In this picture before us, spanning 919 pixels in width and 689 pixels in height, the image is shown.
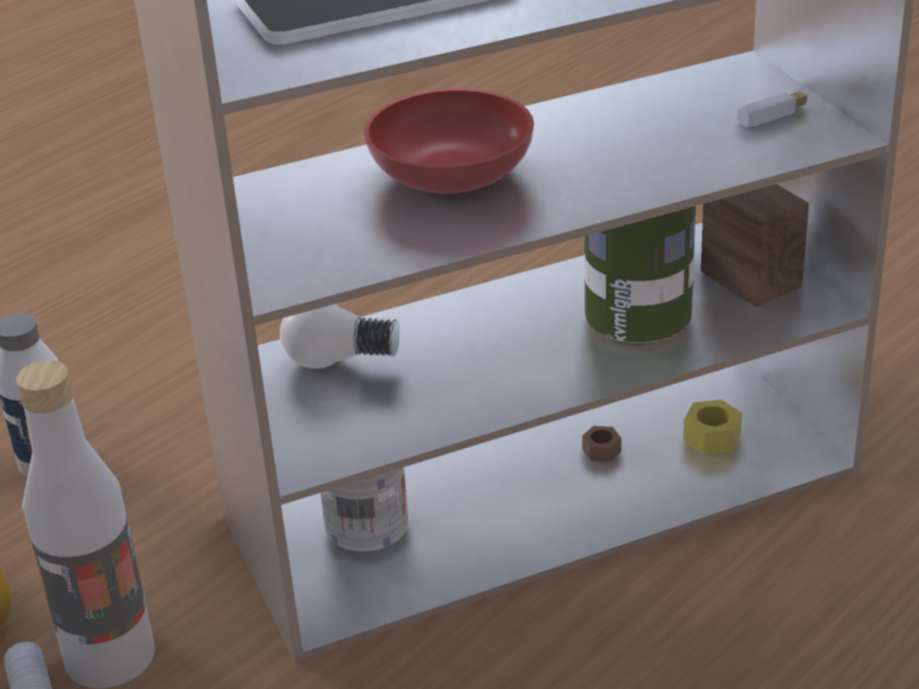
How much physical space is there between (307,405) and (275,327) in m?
0.339

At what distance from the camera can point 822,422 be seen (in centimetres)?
123.2

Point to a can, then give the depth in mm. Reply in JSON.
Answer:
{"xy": [641, 278], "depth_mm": 1083}

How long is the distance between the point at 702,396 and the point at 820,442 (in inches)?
4.04

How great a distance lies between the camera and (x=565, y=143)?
1.080 meters

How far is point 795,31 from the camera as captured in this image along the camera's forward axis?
112.3 centimetres

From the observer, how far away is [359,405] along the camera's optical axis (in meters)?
1.078

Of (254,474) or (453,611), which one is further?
(453,611)

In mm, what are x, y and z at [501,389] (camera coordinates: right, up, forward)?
(28, -30, 1084)

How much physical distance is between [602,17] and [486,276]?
1.825 feet

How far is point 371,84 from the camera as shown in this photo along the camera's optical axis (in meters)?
1.790

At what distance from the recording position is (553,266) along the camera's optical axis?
1206 millimetres

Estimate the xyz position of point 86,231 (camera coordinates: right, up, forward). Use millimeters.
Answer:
(-354, 107, 1559)

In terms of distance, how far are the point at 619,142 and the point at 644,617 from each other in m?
0.317

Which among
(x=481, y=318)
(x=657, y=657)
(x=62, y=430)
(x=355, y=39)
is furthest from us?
(x=481, y=318)

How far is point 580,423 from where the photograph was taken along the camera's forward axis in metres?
1.267

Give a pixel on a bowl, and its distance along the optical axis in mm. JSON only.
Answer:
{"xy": [450, 139], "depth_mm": 1077}

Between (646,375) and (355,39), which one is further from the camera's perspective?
(646,375)

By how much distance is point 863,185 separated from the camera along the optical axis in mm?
1095
